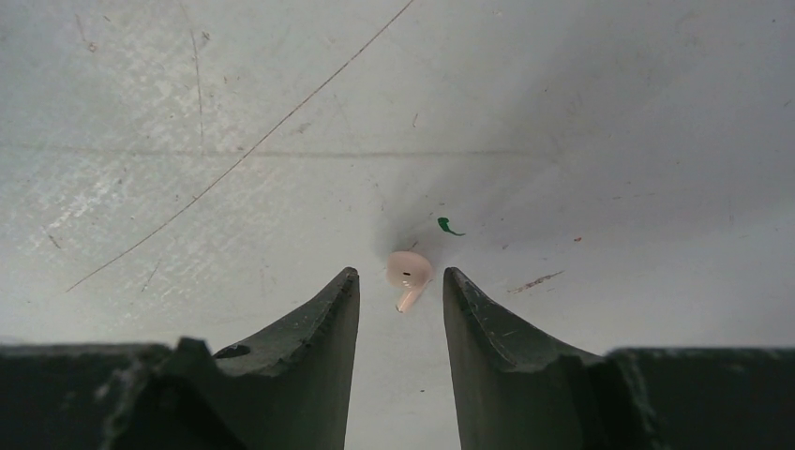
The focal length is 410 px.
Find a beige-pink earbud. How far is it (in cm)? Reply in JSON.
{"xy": [410, 271], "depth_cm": 16.2}
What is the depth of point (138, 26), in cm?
12.2
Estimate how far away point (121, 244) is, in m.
0.164
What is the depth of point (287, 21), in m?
0.121
